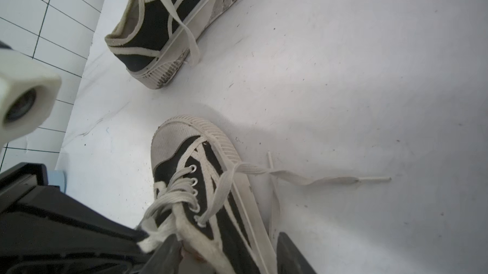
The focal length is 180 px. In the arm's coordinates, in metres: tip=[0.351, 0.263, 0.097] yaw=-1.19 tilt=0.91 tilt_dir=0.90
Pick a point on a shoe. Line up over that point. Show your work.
Shoe: at (174, 5)
Where the gripper would land: (275, 226)
Error right in the picture ≈ -0.077 m
Error up in the picture ≈ 0.212 m
Picture right, in the arm's axes = (cos(yaw), sin(yaw)) = (cos(-1.19), sin(-1.19)) = (0.372, -0.928)
Picture up, in the arm's axes = (-sin(yaw), cos(yaw)) = (0.928, 0.372)
Move = error right * picture right + error up * picture up = -0.077 * (0.372, -0.928) + 0.212 * (0.928, 0.372) = (0.168, 0.150) m
Goal = tip + move = (0.351, 0.263) + (0.168, 0.150) = (0.519, 0.413) m
Distance to move = sqrt(0.168^2 + 0.150^2) = 0.225 m
Lined up already (within 0.02 m)? 0.225 >= 0.02, so no
